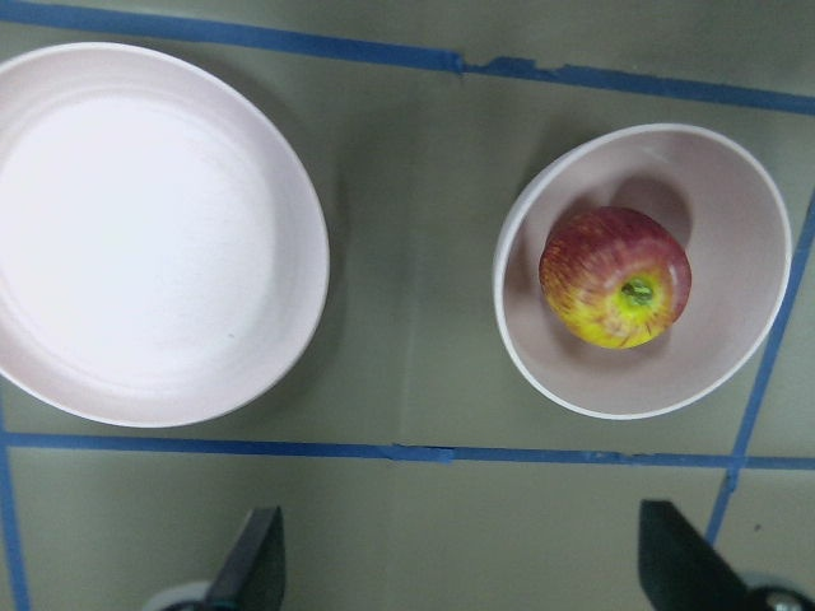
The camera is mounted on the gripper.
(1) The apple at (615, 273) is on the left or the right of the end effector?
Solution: Right.
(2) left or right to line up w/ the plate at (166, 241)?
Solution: Left.
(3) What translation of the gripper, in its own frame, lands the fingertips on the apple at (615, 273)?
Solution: Right 85 millimetres, up 61 millimetres, forward 127 millimetres.
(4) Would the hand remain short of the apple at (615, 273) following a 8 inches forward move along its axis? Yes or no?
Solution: No.
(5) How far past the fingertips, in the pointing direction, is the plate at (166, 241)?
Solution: Approx. 169 millimetres.
